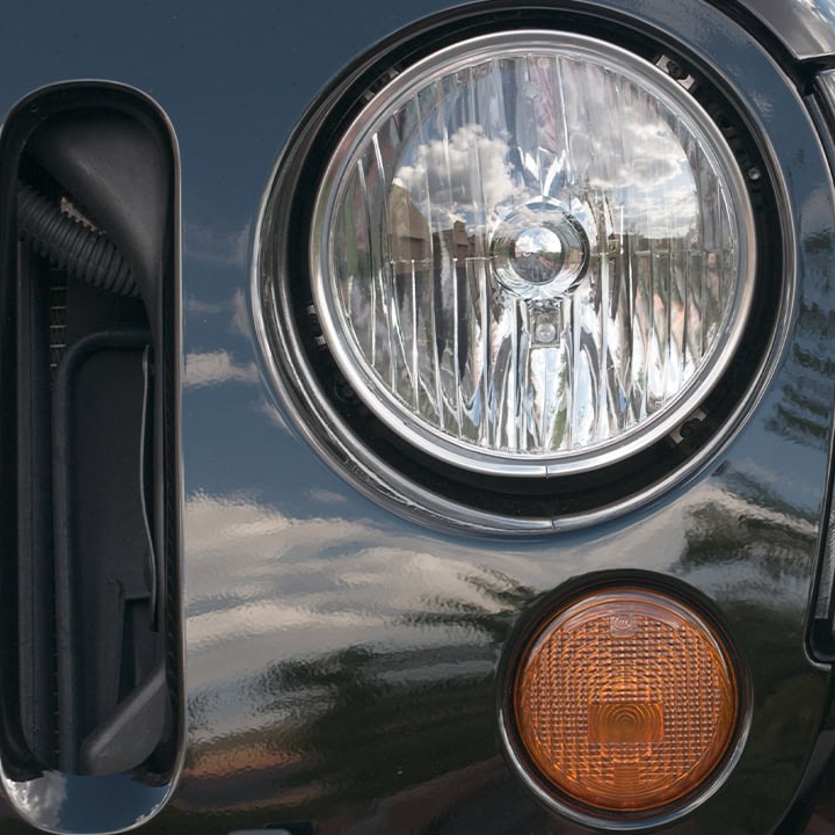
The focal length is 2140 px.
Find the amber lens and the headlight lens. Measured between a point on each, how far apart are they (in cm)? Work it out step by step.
Amber lens: at (625, 702), depth ≈ 84.7 cm
Headlight lens: at (531, 254), depth ≈ 84.7 cm
Gap across the image ≈ 18.1 cm
Depth gap = 84.7 - 84.7 = 0.0 cm
Total distance = sqrt(gap across the image^2 + depth gap^2) = sqrt(18.1^2 + 0.0^2) = 18.1 cm
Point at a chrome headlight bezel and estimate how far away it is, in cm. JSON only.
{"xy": [488, 489], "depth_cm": 85.4}
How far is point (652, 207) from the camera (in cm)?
85.0
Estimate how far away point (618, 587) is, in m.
0.843
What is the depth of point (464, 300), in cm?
85.3
